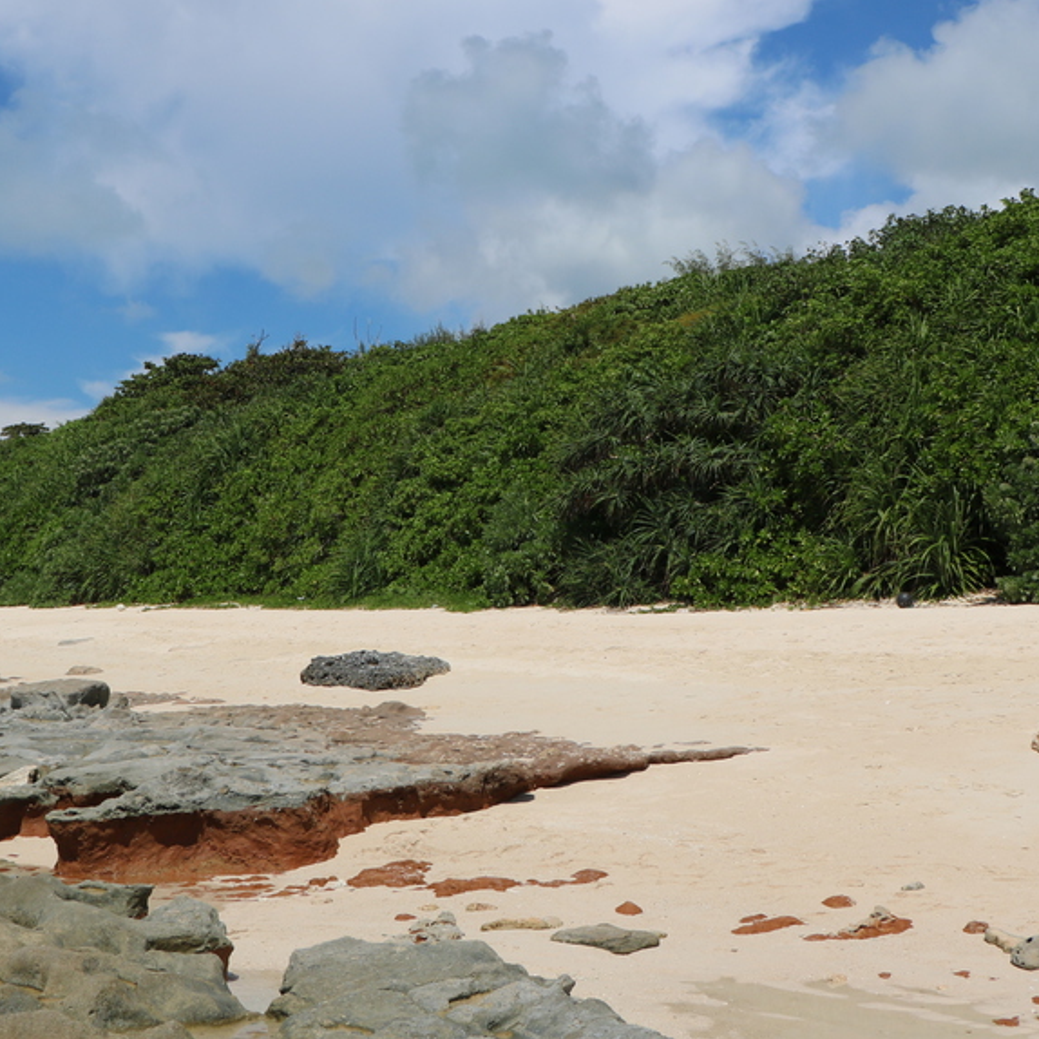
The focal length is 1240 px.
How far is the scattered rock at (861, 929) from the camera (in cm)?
380.1
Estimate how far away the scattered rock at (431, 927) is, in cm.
392.9
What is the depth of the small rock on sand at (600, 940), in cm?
377.7
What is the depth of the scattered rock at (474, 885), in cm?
457.4
